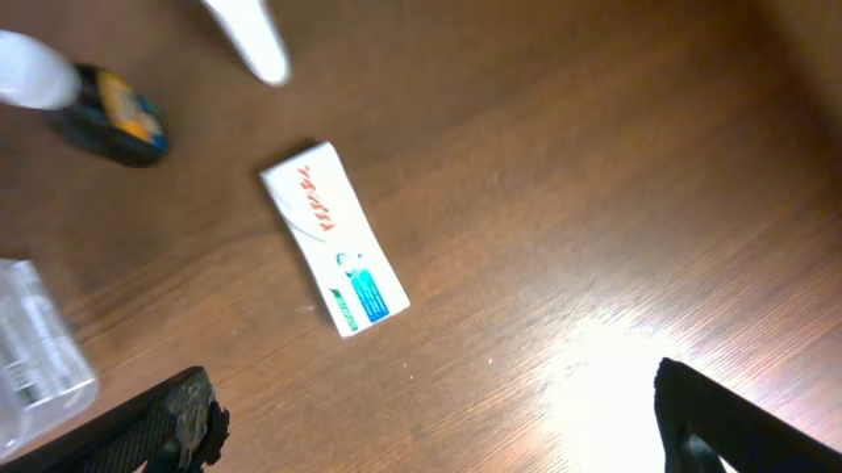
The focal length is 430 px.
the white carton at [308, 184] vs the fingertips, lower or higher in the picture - Higher
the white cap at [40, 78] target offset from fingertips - Left by 17.6cm; up by 5.6cm; forward by 13.6cm
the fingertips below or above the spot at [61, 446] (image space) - Above
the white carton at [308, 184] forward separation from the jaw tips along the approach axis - 19.5cm
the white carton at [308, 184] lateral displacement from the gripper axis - Left by 7.2cm
